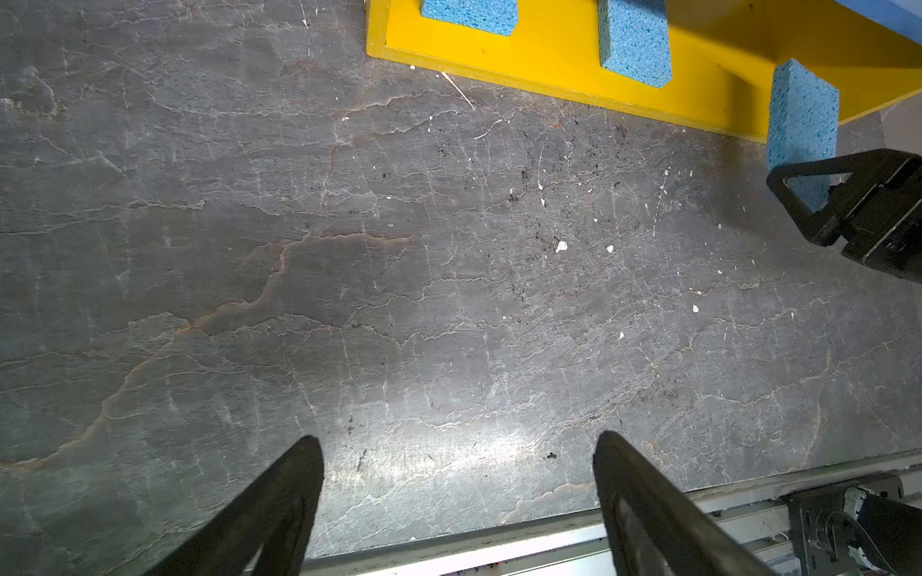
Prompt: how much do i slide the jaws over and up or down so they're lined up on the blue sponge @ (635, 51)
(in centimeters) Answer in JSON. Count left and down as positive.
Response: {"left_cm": -16, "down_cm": -13}

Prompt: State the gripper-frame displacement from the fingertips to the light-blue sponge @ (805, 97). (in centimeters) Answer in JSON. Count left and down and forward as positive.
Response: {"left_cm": -31, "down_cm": -9, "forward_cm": 26}

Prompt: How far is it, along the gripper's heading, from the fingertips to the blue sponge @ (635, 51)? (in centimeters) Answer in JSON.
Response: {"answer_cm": 29}

